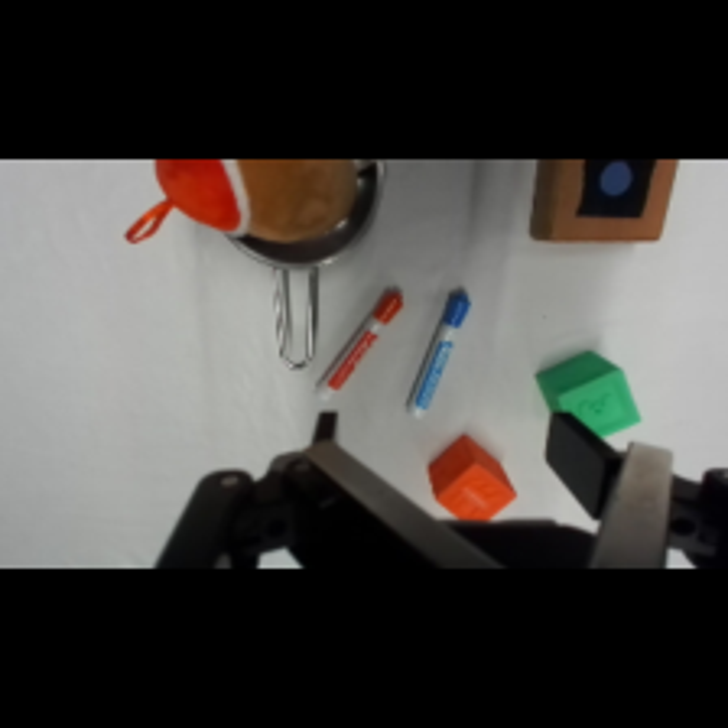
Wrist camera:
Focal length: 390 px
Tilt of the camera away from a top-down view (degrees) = 19
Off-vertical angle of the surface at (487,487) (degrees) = 87
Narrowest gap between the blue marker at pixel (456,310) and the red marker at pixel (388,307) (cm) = 4
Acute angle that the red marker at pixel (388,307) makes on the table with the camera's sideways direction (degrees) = 57
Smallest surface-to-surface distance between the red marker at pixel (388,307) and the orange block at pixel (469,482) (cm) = 12
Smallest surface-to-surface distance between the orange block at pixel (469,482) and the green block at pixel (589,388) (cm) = 7
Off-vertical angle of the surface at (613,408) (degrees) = 88
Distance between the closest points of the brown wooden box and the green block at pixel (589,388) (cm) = 10
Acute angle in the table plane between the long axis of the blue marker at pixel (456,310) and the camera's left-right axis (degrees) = 74
